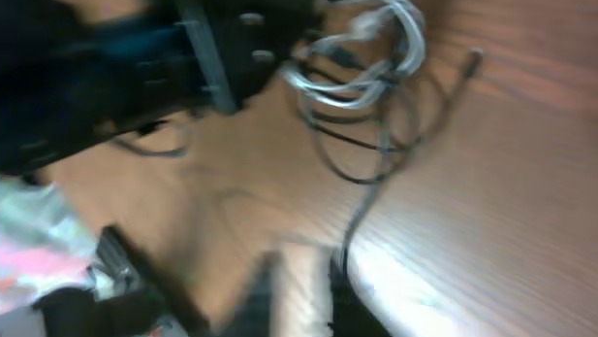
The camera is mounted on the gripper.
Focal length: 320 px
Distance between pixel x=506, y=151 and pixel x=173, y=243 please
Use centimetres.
44.3 centimetres.

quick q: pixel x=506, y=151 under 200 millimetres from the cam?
No.

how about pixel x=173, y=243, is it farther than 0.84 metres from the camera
No.

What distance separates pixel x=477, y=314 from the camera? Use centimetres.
25.1 centimetres.

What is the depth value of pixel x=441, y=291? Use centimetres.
26.7 centimetres.

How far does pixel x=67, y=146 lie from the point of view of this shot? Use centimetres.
14.0 centimetres.

